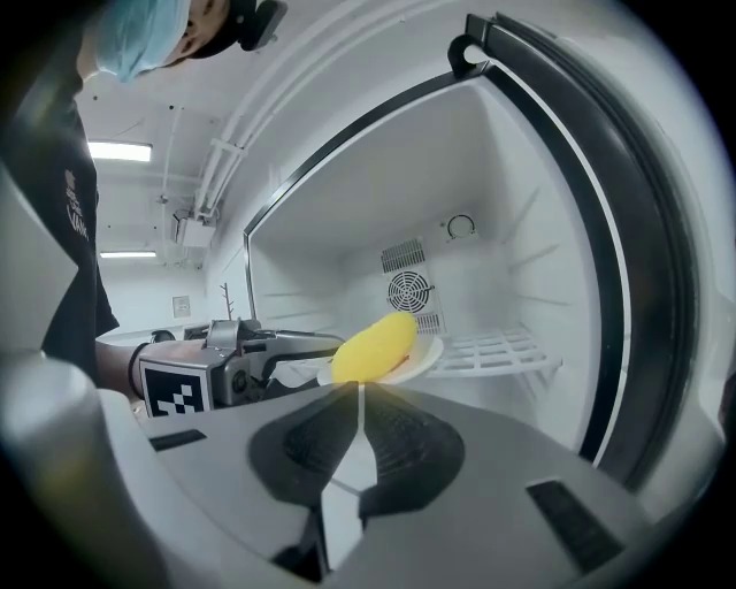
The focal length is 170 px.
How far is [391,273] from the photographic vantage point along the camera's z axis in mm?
351

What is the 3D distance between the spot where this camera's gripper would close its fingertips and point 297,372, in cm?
22.4

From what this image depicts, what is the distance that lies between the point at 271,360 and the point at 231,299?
2.543m

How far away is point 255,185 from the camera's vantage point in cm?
161.9

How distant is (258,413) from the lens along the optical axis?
2.40 inches

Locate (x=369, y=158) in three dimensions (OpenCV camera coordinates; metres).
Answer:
(0.007, -0.149, 0.160)

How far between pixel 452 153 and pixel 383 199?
0.370 ft

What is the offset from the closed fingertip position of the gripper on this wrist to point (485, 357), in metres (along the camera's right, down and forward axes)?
(0.130, 0.009, 0.042)

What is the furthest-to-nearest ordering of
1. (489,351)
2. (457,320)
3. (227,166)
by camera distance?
(227,166) > (457,320) > (489,351)

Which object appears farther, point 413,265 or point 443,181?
point 413,265

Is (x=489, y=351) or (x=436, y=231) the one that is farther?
(x=436, y=231)

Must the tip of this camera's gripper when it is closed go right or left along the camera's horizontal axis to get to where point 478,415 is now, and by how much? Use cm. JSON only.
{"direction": "right", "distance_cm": 5.8}

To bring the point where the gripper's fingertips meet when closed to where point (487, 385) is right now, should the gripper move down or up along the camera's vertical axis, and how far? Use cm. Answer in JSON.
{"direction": "down", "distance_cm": 11.1}

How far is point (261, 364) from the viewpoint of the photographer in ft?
0.490

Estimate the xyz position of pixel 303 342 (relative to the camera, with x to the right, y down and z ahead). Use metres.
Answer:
(-0.063, 0.049, 0.175)

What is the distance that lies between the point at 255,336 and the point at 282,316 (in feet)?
0.476

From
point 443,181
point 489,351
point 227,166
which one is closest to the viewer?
point 489,351

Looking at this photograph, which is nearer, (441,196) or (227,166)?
(441,196)

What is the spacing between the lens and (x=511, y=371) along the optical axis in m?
0.111

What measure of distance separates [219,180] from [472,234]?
101.91 inches

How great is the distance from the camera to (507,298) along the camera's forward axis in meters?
0.229

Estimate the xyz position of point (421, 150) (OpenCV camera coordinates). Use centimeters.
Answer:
(6.3, -15.7, 15.1)

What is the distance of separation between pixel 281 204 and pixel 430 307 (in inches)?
11.62

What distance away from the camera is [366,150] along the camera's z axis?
0.149 meters

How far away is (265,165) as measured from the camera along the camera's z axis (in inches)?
60.01

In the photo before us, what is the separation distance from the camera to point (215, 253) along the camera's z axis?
250.8 centimetres

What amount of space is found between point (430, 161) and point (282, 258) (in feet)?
0.951
